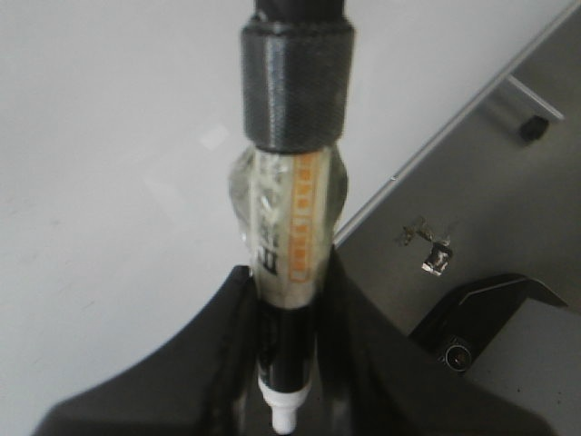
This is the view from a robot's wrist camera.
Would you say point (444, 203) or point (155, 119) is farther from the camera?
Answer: It's point (444, 203).
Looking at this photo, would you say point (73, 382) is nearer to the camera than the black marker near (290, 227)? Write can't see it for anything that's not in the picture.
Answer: nope
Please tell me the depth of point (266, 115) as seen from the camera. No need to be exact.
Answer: Its depth is about 8 centimeters.
